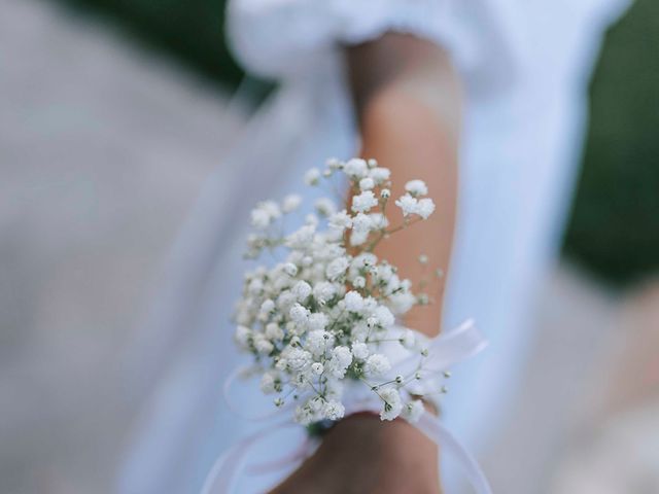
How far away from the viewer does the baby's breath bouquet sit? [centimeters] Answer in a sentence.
The camera is separated from the baby's breath bouquet by 56.8 centimeters.

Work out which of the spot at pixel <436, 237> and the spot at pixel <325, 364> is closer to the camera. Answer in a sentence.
Between the spot at pixel <436, 237> and the spot at pixel <325, 364>, the one more in the foreground is the spot at pixel <325, 364>.

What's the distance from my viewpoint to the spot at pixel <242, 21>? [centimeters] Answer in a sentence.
The spot at pixel <242, 21> is at a depth of 79.1 centimeters.

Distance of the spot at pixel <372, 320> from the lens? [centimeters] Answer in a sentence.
Along the camera's viewing axis, the spot at pixel <372, 320> is 55.1 centimeters out.

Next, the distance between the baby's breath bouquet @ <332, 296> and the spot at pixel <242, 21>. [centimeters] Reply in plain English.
Straight-line distance, the baby's breath bouquet @ <332, 296> to the spot at pixel <242, 21>: 28.0 centimeters.

